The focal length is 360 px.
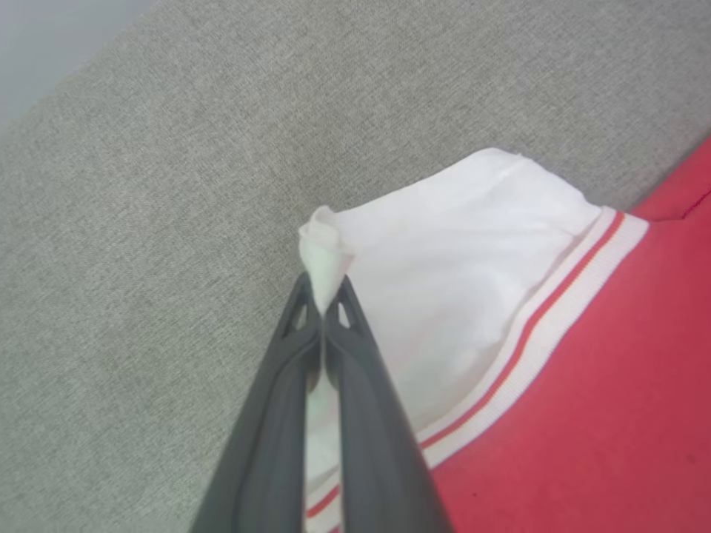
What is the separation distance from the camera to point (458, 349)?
143 millimetres

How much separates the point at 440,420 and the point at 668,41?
192mm

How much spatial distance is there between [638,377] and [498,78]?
135mm

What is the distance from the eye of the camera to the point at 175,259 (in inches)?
5.96

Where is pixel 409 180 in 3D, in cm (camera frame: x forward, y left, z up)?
(15.1, -2.3, 3.6)

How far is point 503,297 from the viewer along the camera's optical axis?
14.4 cm

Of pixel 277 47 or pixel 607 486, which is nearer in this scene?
pixel 607 486

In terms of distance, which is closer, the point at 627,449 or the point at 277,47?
the point at 627,449

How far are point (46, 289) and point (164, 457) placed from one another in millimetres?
91

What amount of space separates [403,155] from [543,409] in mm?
115

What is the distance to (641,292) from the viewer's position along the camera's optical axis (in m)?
0.145

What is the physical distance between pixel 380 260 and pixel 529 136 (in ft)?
0.269

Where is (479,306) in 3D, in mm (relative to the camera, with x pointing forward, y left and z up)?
(144, -49, -15)

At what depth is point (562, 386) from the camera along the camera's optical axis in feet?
0.470

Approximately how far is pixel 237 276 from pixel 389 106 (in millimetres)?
97

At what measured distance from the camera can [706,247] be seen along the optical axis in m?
0.146

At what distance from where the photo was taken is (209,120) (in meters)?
0.159

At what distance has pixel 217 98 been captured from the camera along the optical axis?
6.30 inches

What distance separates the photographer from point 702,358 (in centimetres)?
14.4

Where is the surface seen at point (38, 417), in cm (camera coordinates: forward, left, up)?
(14.7, 13.6, -6.5)
